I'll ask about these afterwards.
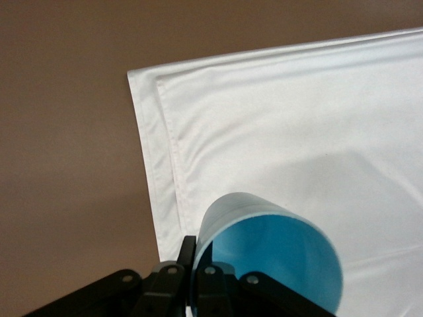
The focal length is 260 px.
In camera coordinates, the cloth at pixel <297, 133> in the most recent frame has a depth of 40.2 cm.
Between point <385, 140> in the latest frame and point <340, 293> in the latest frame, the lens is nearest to point <340, 293> in the latest frame.
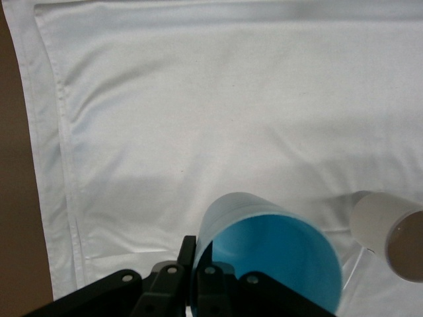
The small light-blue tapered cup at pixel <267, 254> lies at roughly 19.7 cm from the camera.
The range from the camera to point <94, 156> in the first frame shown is 39.9 cm.
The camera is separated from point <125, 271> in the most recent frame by 11.3 cm.
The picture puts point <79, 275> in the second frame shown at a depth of 39.1 cm.
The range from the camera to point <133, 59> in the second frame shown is 34.6 cm.
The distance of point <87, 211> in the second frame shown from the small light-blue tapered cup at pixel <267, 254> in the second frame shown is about 29.0 cm.
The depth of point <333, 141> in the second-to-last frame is 40.4 cm.
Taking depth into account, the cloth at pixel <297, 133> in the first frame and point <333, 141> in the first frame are 5.9 cm apart.
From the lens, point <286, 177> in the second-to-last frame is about 40.7 cm away.
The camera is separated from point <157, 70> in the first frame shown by 38.4 cm.
